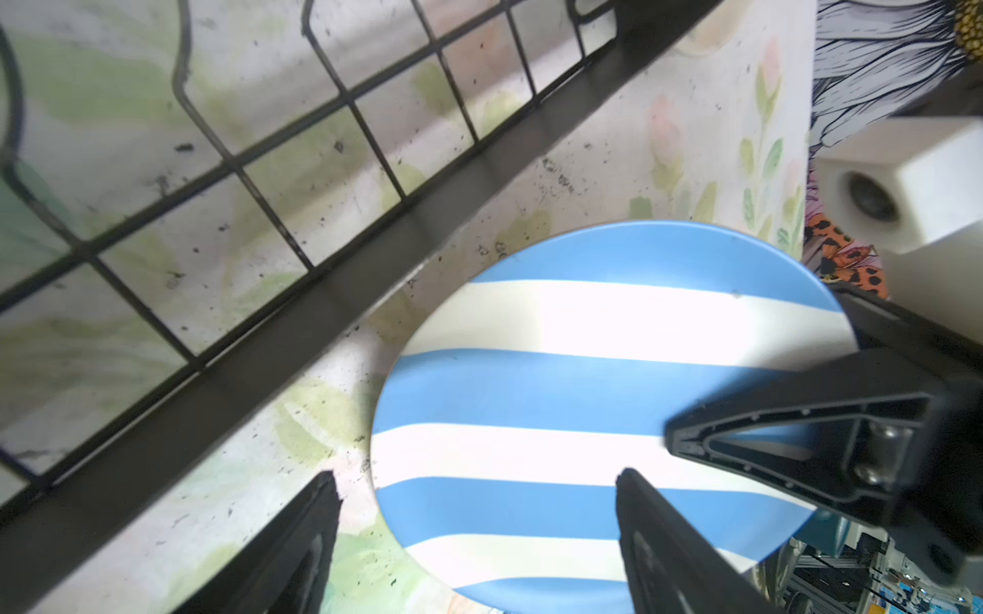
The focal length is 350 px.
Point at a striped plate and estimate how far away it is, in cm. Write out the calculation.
Pixel: (636, 318)
Endpoints: (379, 502), (851, 330)
Size in pixels = √((851 − 379)² + (502 − 330)²) = 502 px
True size ≈ 19.8 cm
Depth = focal length × true size ÷ size in pixels = 350 × 19.8 ÷ 502 = 13.8 cm
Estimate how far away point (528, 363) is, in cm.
13.0
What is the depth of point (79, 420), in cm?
9.7
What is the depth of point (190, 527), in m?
0.116
